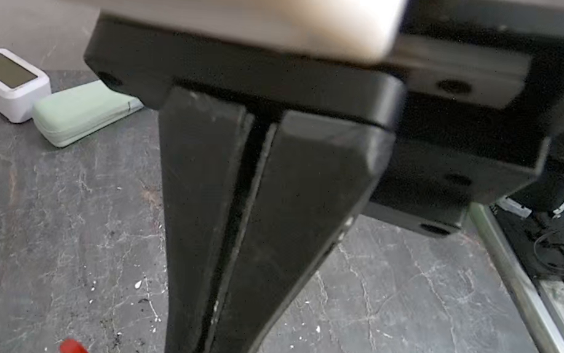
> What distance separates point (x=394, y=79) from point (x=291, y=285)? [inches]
1.6 inches
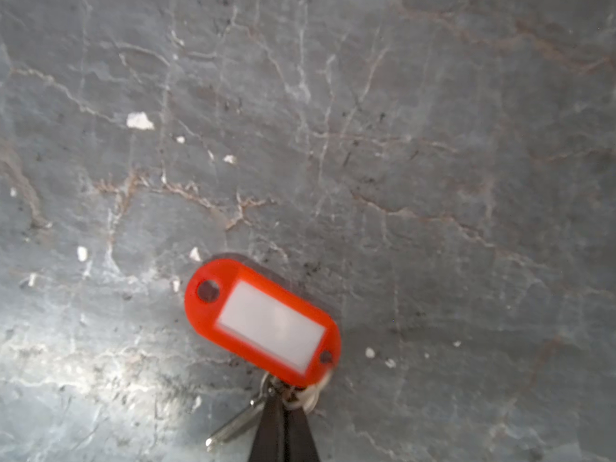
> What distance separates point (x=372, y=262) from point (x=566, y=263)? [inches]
2.5 inches
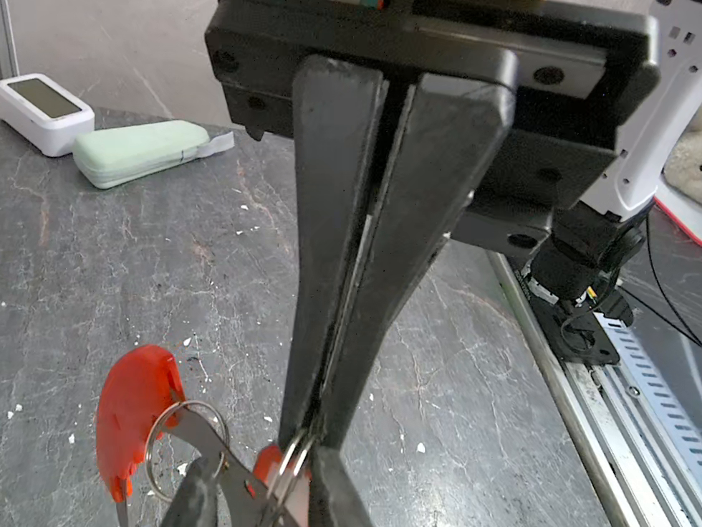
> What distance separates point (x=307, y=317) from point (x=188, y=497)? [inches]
1.5 inches
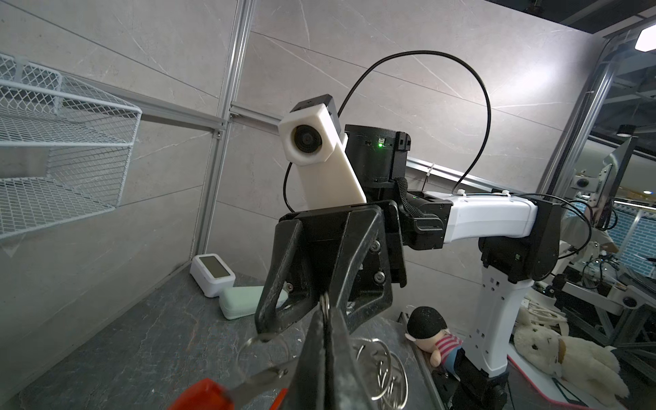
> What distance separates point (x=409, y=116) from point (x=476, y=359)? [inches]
23.0 inches
